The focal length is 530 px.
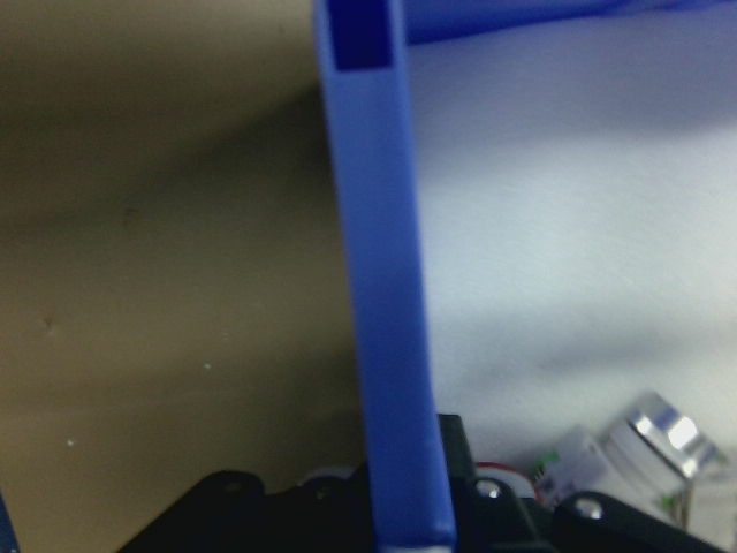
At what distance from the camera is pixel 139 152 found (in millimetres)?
193

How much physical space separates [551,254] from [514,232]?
0.017 m

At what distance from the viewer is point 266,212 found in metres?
0.201

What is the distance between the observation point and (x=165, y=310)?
0.677ft

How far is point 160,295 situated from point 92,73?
82 millimetres

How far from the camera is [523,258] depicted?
0.202m

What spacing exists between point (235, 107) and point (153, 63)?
3.1 cm

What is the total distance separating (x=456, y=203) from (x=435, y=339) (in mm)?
53

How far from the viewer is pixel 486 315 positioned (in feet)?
0.674

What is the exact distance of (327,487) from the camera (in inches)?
4.54

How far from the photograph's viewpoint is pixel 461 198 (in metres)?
0.195

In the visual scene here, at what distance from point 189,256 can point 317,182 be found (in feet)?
0.184

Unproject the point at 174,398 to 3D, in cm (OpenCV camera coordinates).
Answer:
(-8.0, 4.9, 21.4)

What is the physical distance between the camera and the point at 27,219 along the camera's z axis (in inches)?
7.68

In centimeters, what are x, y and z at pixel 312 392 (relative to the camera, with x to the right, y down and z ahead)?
(-2.5, 4.7, 21.7)

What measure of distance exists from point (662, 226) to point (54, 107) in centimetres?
22.6

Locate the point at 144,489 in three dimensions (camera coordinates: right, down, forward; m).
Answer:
(-0.095, 0.088, 0.221)

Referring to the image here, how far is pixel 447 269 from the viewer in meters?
0.201
